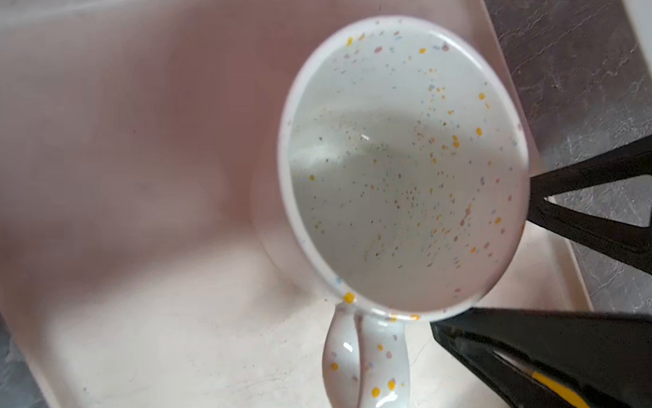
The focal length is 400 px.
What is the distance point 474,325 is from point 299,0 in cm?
17.8

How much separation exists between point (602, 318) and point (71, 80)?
215 millimetres

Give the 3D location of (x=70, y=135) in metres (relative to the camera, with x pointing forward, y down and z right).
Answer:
(0.187, -0.026, -0.104)

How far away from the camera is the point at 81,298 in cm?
18.1

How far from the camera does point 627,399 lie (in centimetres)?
8.1

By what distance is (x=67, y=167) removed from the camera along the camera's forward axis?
0.609 feet

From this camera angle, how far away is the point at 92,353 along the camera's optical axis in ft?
0.587

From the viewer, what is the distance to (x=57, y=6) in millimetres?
190

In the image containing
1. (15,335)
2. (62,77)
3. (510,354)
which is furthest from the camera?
(62,77)

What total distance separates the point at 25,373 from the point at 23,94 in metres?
0.104

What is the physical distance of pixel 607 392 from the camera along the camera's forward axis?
0.279 feet

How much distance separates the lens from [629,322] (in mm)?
93

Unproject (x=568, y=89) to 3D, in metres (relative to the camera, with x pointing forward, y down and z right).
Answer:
(0.276, -0.078, 0.177)

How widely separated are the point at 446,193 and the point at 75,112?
160 millimetres

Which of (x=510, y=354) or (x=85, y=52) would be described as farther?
(x=85, y=52)

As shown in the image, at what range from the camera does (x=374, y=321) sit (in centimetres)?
12.5

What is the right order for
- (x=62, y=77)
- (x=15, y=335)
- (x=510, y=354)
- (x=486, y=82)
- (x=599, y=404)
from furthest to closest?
(x=62, y=77) > (x=15, y=335) > (x=486, y=82) > (x=510, y=354) > (x=599, y=404)

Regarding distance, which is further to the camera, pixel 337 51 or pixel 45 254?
pixel 45 254

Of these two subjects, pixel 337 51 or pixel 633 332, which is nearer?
pixel 633 332

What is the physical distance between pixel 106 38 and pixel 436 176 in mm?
154

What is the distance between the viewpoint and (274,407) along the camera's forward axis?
0.195 meters

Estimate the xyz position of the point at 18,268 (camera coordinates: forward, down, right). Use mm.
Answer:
(176, 24, -117)

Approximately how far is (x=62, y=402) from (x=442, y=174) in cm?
17.6
